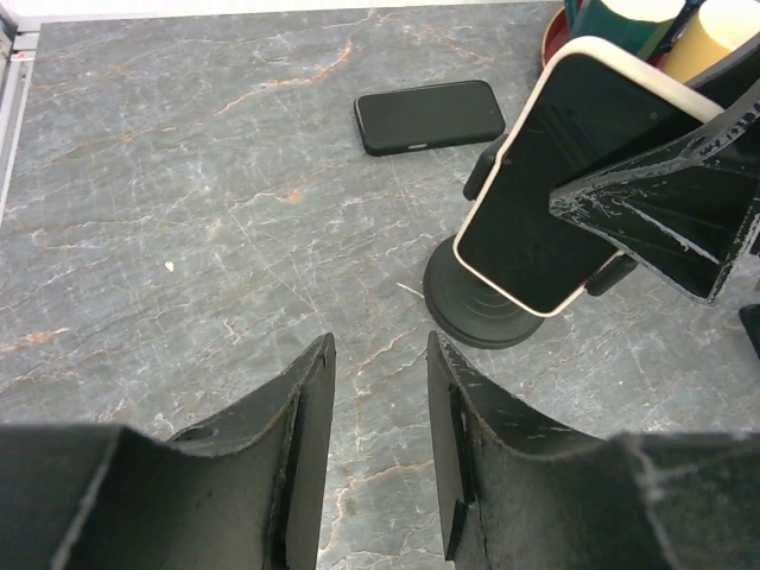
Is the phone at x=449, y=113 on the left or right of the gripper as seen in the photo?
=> Right.
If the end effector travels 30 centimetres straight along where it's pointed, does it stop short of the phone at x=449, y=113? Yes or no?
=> Yes.
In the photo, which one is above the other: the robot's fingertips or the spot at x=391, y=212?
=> The spot at x=391, y=212.
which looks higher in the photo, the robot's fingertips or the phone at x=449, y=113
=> The phone at x=449, y=113.
